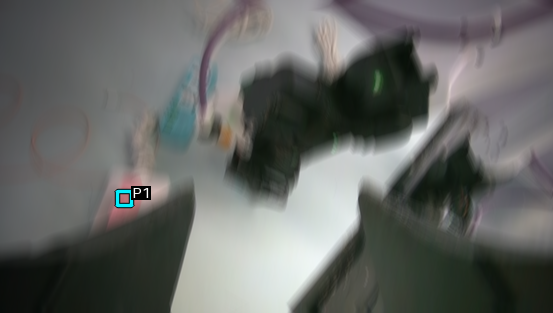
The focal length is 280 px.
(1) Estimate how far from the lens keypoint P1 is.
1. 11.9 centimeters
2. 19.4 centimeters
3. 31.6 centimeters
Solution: 3.
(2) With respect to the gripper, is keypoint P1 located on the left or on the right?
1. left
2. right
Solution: 1.
